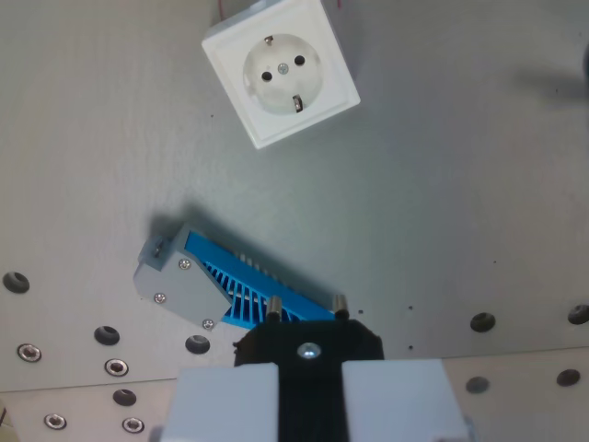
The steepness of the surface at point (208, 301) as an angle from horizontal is 3 deg.
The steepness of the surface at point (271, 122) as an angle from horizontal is 2 deg.
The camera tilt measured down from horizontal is 64 deg.
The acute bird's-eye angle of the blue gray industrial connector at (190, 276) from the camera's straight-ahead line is 54 deg.
